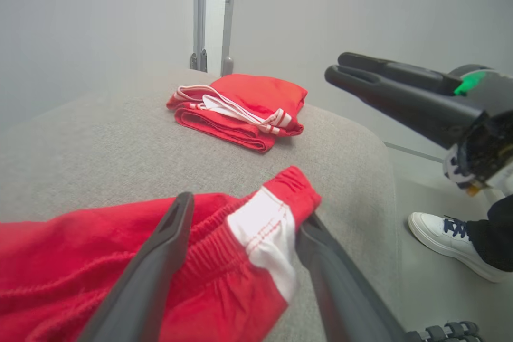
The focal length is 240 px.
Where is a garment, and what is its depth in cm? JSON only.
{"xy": [242, 109], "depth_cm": 29.7}
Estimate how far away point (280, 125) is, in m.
0.278
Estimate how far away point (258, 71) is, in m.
0.899
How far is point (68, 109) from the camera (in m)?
0.325
